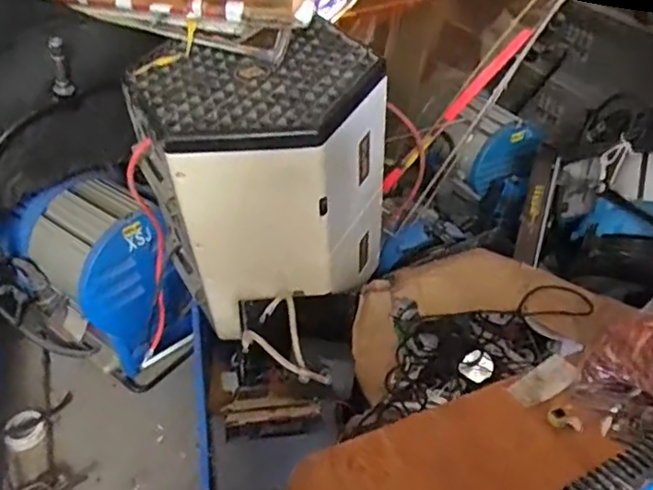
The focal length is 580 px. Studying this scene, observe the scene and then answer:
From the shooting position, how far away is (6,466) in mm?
1426

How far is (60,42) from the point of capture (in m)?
1.197

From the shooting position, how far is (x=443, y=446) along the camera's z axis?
2.409 feet

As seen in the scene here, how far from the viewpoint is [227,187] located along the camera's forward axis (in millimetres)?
1079

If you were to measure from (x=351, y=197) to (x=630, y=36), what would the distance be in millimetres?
1081

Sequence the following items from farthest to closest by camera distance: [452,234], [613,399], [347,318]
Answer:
[452,234]
[347,318]
[613,399]

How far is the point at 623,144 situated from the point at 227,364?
3.645 ft

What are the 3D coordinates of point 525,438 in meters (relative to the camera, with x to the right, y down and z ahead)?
(0.250, 0.244, 0.737)

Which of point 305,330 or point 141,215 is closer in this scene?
point 305,330

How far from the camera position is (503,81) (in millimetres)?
1417

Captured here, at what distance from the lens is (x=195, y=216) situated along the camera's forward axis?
3.671 feet

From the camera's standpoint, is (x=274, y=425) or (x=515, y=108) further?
(x=515, y=108)

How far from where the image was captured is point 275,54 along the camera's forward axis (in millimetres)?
1103

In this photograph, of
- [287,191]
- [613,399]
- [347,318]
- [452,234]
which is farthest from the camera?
[452,234]

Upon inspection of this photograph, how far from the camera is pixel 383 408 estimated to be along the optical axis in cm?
113.2

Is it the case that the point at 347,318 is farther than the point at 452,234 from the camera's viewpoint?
No

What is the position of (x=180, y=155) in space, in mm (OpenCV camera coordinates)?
(-258, -158, 1006)

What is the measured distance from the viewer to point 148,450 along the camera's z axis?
1.503 meters

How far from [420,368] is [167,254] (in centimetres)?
65.8

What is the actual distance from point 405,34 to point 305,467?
126.4 cm

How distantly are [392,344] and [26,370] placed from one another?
1106mm

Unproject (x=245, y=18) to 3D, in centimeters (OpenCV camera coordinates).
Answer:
(-15.6, -43.3, 109.8)

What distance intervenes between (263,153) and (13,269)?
0.884m
